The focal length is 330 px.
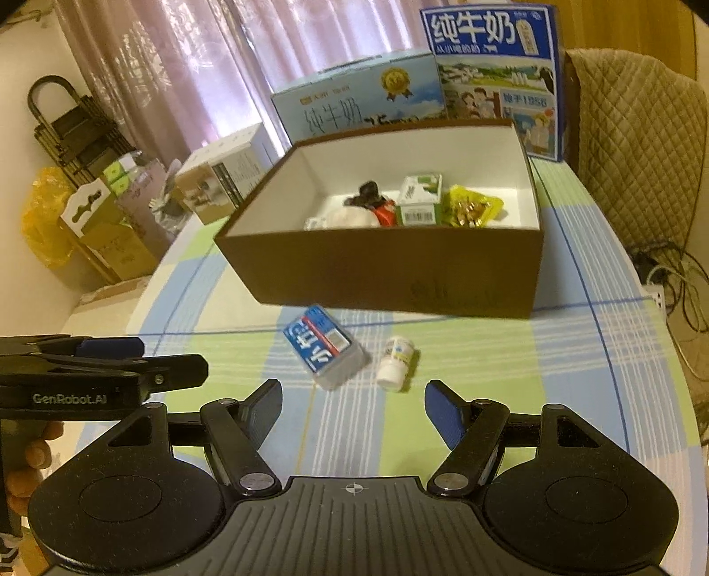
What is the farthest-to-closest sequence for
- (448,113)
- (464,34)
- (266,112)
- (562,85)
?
(266,112) → (448,113) → (464,34) → (562,85)

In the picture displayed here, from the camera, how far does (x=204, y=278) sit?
1.716 feet

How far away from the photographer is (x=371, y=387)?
0.32 meters

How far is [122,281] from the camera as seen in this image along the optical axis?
1220 mm

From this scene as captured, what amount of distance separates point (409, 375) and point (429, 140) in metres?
0.33

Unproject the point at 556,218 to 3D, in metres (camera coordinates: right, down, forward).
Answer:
(0.275, -0.120, 0.378)

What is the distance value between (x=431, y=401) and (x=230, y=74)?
5.428 ft

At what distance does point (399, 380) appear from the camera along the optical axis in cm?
29.1

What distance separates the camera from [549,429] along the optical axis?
70 millimetres

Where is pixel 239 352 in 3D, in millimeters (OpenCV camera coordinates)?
(-144, 57, 397)

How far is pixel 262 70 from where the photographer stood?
1.16 meters

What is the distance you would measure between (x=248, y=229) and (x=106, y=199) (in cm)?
130.0

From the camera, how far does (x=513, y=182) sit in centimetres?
42.7

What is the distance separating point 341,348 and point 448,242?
140 millimetres

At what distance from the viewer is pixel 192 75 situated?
1.17 meters

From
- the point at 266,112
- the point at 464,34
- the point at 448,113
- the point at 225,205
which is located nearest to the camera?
the point at 464,34

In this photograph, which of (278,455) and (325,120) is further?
(325,120)

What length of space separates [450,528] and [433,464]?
231mm

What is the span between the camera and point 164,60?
1.08 m

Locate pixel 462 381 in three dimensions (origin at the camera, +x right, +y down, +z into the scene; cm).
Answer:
(10.0, 6.9, 29.0)

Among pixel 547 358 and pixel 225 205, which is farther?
pixel 225 205

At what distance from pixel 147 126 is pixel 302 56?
0.97m

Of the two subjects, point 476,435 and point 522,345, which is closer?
point 476,435
